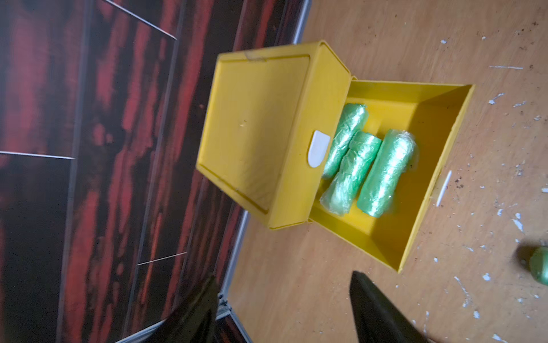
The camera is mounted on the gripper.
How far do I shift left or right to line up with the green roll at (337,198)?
Right by 7.7 centimeters
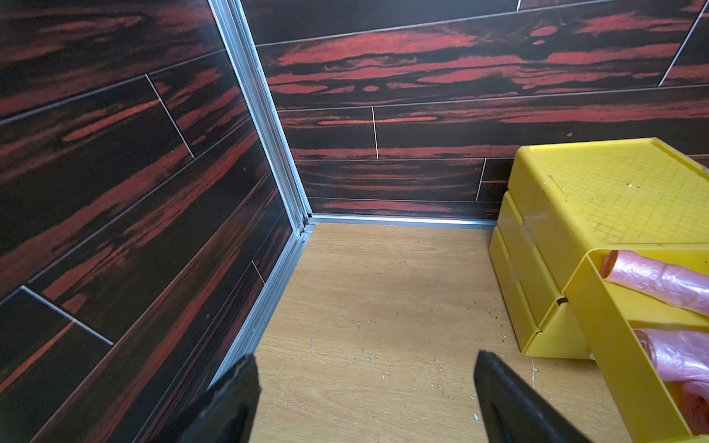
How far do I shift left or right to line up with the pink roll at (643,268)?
Right by 27.7 centimeters
